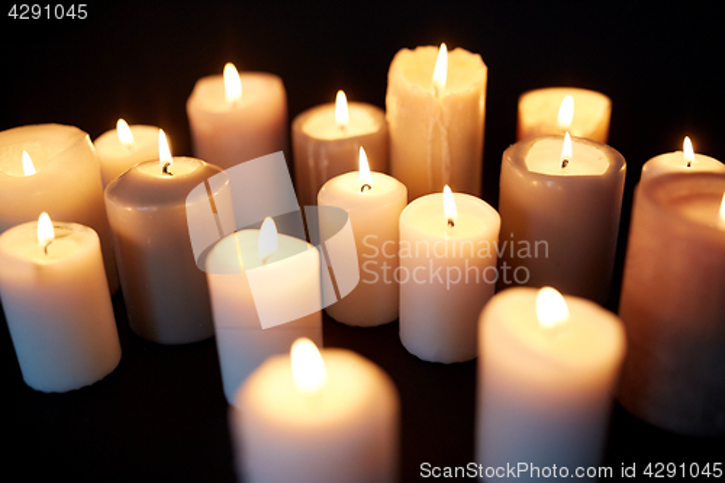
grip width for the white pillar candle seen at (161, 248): 6.9 centimetres
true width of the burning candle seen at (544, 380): 6.0 centimetres
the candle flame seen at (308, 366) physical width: 1.4 centimetres
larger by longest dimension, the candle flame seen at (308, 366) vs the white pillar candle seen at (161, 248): the white pillar candle
